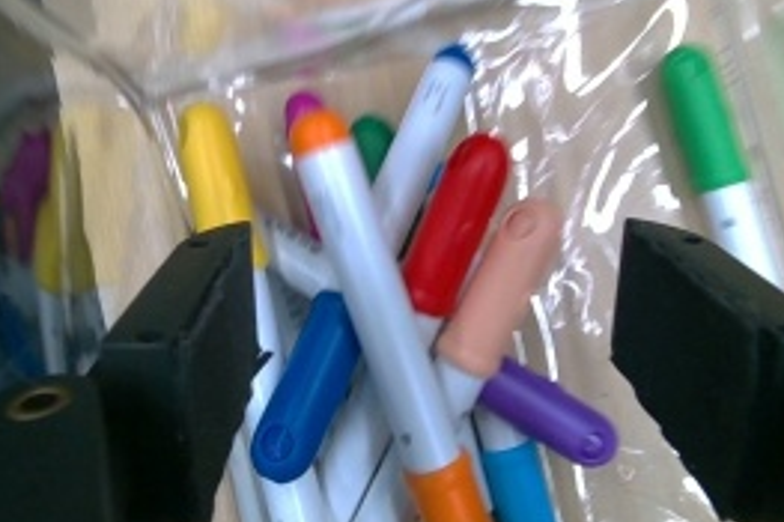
Would a gripper nudging the pouch straight to the image's closest side edge push it right or left?
Right.
Would pushing the pouch away from the orange marker at (x=377, y=296) send it rightward in this image?
Yes.
Always grabbing the leftmost remaining item in view, which of the green marker at (x=702, y=132) or the red cap at (x=457, y=222) gets picked second?
The green marker.
